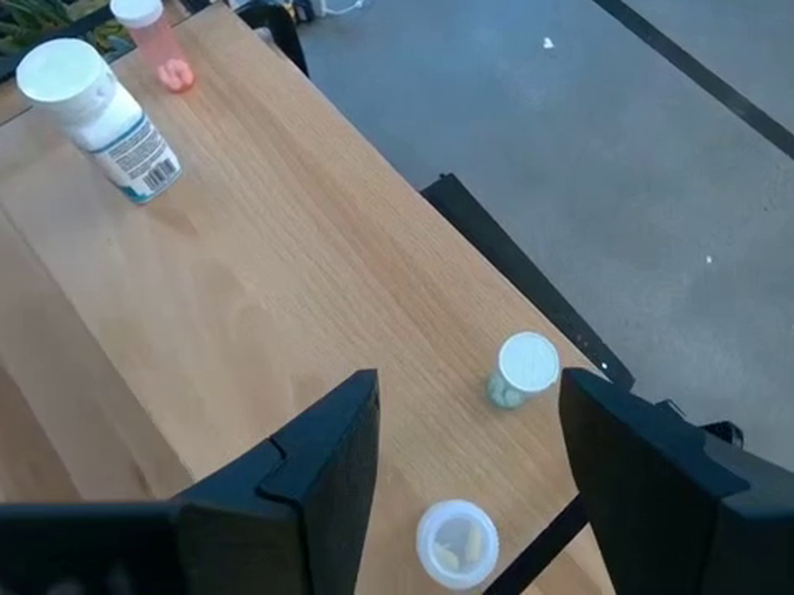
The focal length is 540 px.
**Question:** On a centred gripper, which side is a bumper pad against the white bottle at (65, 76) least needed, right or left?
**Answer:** Right.

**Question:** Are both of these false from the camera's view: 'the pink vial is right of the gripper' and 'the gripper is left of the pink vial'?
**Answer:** Yes.

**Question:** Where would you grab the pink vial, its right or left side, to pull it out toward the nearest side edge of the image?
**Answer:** Left.

